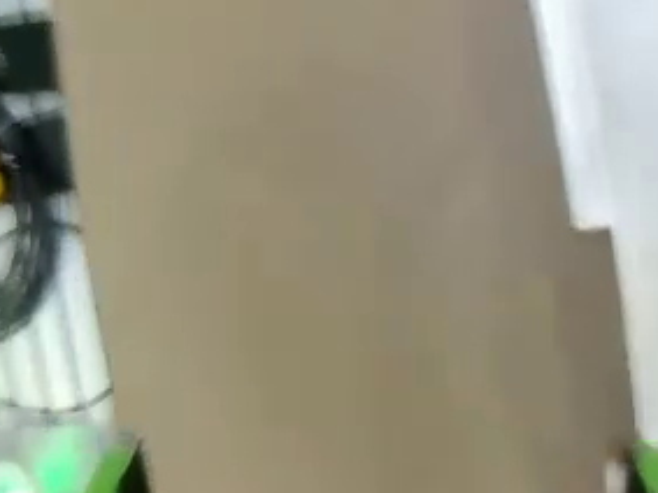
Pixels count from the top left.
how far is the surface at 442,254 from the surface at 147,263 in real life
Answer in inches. ~5.7 in.
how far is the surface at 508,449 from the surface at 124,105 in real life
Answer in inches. ~9.7 in.
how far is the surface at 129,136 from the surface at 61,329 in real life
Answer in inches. ~9.7 in.
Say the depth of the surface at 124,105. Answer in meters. ~0.408 m.
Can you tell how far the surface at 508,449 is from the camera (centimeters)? ~36.9 cm.
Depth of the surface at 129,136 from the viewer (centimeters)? ~40.8 cm.
